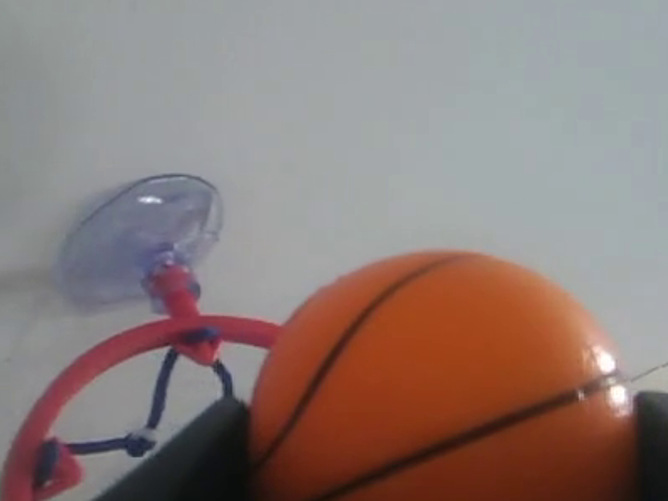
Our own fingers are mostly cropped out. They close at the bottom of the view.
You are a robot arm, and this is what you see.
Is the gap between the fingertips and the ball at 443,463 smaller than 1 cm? no
